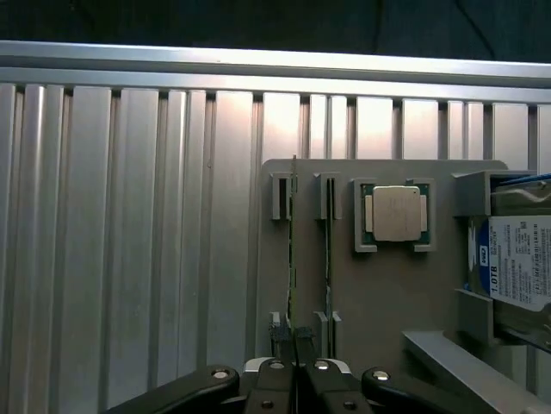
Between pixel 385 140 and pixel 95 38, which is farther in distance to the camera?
pixel 95 38

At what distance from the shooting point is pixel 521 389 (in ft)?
0.588

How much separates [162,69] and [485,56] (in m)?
1.301

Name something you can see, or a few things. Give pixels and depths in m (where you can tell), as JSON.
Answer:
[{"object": "hard drive", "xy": [520, 267], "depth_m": 0.217}, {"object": "ram", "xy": [293, 251]}, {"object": "square silver processor", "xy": [395, 214], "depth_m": 0.265}]

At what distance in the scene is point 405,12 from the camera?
3.861 feet

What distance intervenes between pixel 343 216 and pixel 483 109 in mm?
159

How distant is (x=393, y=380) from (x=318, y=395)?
2.4 centimetres

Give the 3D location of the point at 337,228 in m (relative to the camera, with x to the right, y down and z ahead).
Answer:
(0.051, 0.015, 0.276)

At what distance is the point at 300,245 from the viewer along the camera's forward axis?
10.85 inches

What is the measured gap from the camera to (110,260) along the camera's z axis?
0.277 m

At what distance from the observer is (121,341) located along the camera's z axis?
27.4 cm

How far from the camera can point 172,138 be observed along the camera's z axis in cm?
28.3

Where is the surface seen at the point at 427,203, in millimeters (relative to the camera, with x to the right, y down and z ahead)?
(122, -6, 270)

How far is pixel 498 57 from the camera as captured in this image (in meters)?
1.185

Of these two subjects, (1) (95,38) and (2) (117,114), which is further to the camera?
(1) (95,38)

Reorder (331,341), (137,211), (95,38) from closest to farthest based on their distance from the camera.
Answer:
(331,341) < (137,211) < (95,38)

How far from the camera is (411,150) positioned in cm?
28.9

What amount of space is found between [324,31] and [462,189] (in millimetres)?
1069
